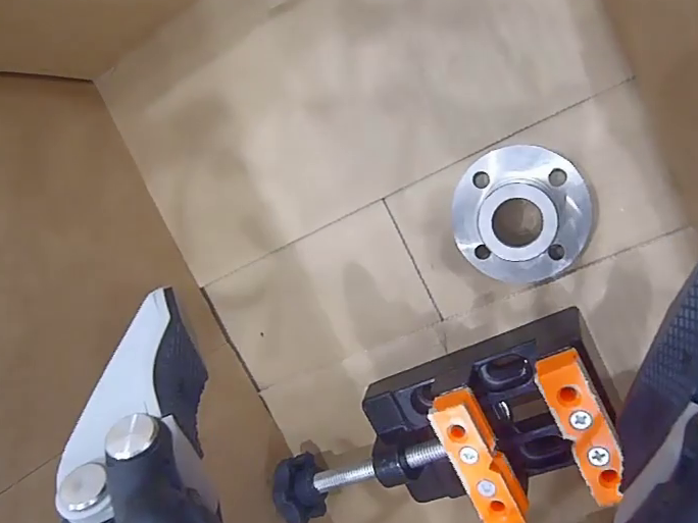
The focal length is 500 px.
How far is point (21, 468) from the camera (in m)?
0.157
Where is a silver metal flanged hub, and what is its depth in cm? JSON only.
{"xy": [522, 205], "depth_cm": 21.0}
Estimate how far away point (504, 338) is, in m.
0.222
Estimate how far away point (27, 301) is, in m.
0.178
